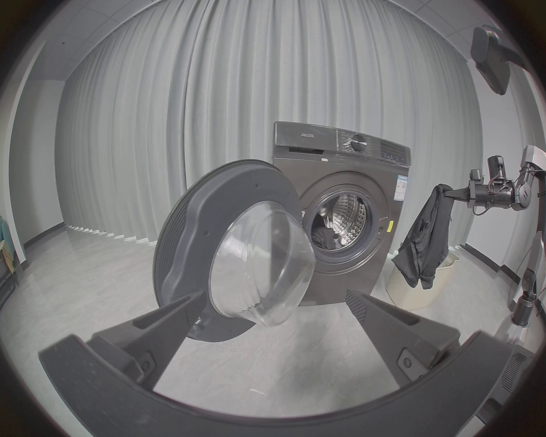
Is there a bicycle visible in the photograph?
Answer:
No, there is no bicycle visible in the photograph.
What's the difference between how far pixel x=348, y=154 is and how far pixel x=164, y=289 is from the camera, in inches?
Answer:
Around 11.5 inches, I think.
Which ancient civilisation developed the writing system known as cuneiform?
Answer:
The Sumerians
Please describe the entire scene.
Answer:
A dark grey front-loading washing machine stands with its round door open in front of pale, floor-length curtains. To the right, a robotic arm holds a dark garment over a light-coloured basket. The jaws of a dark gripper extend into the foreground above a pale floor.
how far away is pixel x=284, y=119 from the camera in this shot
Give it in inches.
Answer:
Roughly 35.1 inches.
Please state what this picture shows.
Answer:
The picture shows a wide-angle view from a robot's gripper of a dark front-loading washing machine with its door open, while a robotic arm holds a dark garment nearby.
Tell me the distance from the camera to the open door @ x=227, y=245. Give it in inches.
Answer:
Estimated at 9.5 inches.
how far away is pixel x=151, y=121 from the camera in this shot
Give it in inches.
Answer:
Pixel x=151, y=121 sits about 32.9 inches away.
